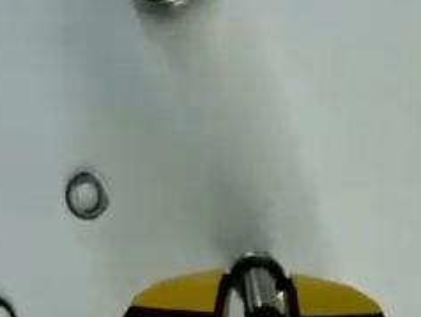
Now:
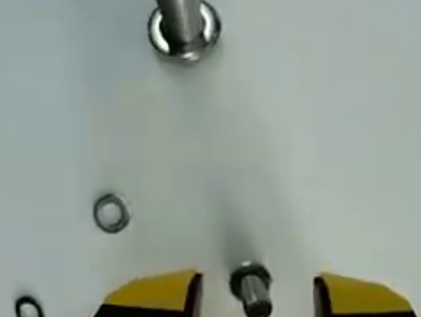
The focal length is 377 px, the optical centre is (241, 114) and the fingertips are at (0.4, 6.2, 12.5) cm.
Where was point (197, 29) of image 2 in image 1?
out of view
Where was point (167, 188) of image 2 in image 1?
[149, 162]
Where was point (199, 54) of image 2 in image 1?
out of view
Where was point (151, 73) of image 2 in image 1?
[129, 25]
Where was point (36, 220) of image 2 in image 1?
[4, 209]
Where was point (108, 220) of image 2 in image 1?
[83, 204]
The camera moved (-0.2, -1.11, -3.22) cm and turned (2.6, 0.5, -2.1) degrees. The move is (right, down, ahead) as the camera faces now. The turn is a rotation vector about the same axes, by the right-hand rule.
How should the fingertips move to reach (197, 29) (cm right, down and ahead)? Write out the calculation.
Match in image 1: out of view, so can't triangulate
Estimated depth ≈ 17.2 cm
Right of the camera ≈ -2.1 cm
Down from the camera ≈ -4.0 cm
From the fingertips = (right, down, depth) - fingertips = (-2.1, -4.0, 17.2) - (0.4, 6.2, 12.5) = (-2.5, -10.2, 4.7) cm
If I closed now, would that point be between the fingertips? no
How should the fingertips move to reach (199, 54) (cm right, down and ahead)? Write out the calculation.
Match in image 1: out of view, so can't triangulate
Estimated depth ≈ 18.2 cm
Right of the camera = (x - centre x) · depth / focal length = (199 - 241) · 18.2 / 377 = -2.0 cm
Down from the camera = (y - centre y) · depth / focal length = (54 - 114) · 18.2 / 377 = -2.9 cm
From the fingertips = (right, down, depth) - fingertips = (-2.0, -2.9, 18.2) - (0.4, 6.2, 12.5) = (-2.4, -9.1, 5.7) cm
If I closed now, would that point be between the fingertips? no
